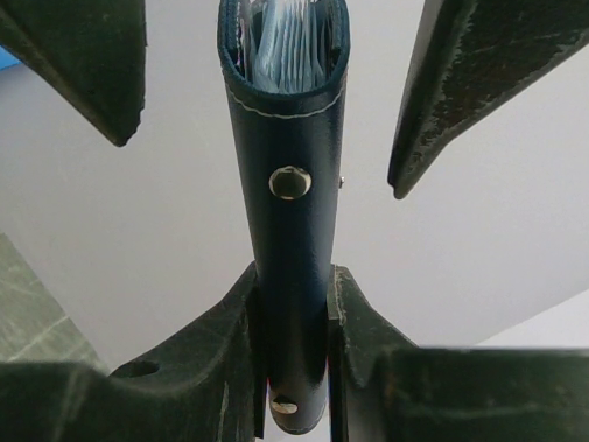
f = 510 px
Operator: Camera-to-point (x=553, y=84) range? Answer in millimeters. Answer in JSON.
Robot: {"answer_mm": 699}
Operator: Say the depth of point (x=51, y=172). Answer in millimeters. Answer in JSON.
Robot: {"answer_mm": 683}
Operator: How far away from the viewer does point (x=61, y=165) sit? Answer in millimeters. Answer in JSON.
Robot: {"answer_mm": 682}
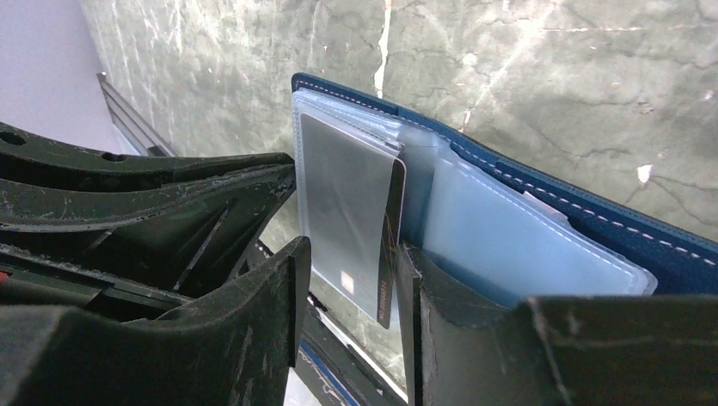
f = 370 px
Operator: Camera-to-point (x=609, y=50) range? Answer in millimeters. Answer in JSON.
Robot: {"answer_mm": 79}
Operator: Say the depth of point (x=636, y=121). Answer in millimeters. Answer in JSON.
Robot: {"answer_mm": 80}
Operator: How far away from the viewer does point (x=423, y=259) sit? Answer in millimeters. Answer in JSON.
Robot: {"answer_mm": 117}
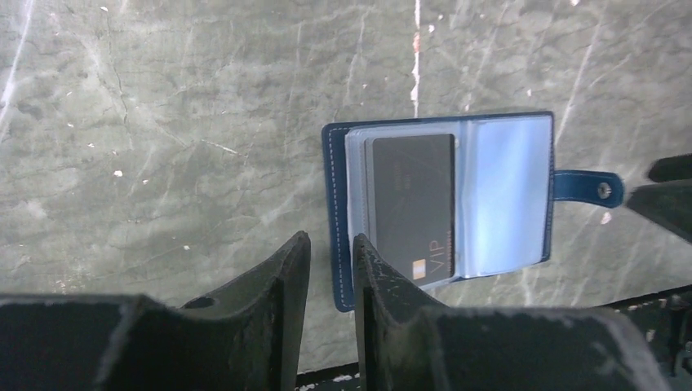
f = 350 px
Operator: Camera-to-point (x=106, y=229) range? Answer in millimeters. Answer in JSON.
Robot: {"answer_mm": 156}
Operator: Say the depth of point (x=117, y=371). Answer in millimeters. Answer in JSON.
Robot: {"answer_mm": 31}
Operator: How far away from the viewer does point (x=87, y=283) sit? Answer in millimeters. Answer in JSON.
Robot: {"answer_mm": 157}
